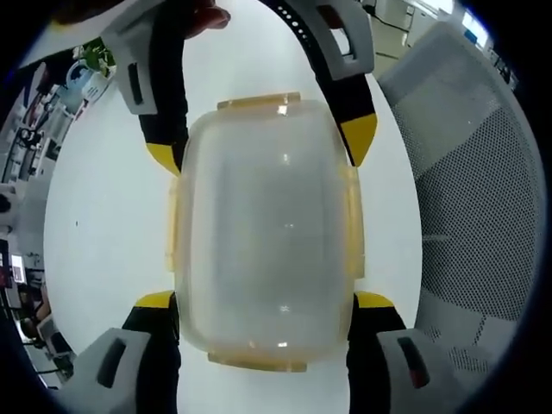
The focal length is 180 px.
I want to know how far point (x=398, y=222) is from the camera. I need it in mm. ~150 millimeters.
Checking: how far is point (x=416, y=232) from my camera right now (mm)? ~144 millimeters.
What's the depth to point (x=124, y=268) (mm)? ~186 millimeters.
How do point (x=166, y=266) and point (x=372, y=261) compare, which is closer to the camera? Point (x=372, y=261).
Tell me how far into the scene point (x=416, y=127) sits, measured from the camera. I need it in mm. ~169 millimeters.
Find the distance between point (x=254, y=156) and the camera. I need it in mm. ~167 millimeters.
Q: distance between point (x=398, y=222) and point (x=416, y=232) (mm)? ~27 millimeters.
